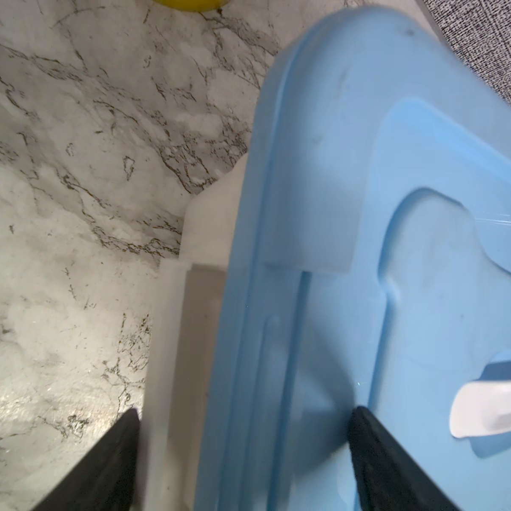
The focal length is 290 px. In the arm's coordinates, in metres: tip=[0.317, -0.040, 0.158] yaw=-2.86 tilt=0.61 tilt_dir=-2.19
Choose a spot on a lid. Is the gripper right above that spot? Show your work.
Lid: at (431, 256)
Going straight down, the gripper lands at: (240, 427)
Gap right in the picture ≈ 0.057 m
Gap up in the picture ≈ 0.052 m
Picture right, in the arm's axes = (cos(yaw), sin(yaw)) = (cos(-2.86), sin(-2.86)) = (-0.961, -0.278)
Picture up, in the arm's axes = (-sin(yaw), cos(yaw)) = (0.278, -0.961)
Move = gap right * picture right + gap up * picture up = 0.057 * (-0.961, -0.278) + 0.052 * (0.278, -0.961) = (-0.040, -0.066) m
Target = tip + move = (0.317, -0.040) + (-0.040, -0.066) = (0.277, -0.106) m
Distance to move = sqrt((-0.040)^2 + (-0.066)^2) = 0.077 m
Lined up (within 0.02 m)? 0.077 >= 0.02, so no
